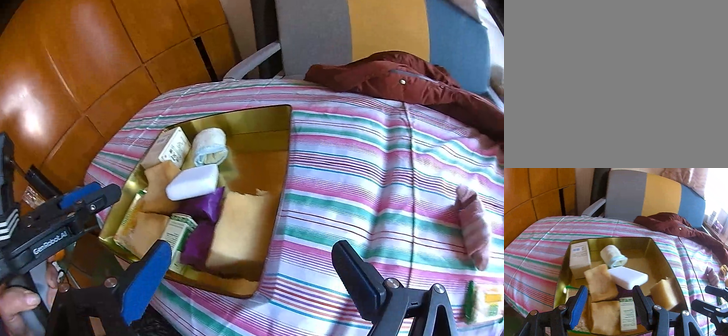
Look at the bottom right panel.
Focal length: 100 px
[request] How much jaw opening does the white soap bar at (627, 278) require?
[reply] approximately 8.1 cm
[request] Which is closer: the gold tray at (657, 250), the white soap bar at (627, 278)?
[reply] the white soap bar
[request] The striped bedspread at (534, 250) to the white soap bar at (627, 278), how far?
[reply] approximately 38.9 cm
